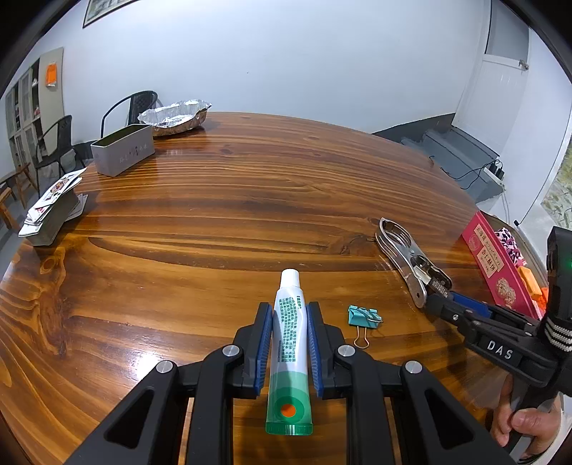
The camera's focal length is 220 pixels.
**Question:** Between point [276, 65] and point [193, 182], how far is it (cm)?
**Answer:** That's roughly 164.2 centimetres.

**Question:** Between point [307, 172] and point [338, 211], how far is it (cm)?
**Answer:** That's roughly 10.4 centimetres.

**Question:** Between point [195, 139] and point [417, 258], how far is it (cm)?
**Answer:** That's roughly 44.7 centimetres.

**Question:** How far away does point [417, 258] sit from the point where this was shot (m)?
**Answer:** Close to 0.204 metres.

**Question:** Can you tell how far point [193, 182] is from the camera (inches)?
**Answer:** Estimated at 10.7 inches.

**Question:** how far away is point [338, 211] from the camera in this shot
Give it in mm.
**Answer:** Somewhere near 273 millimetres.

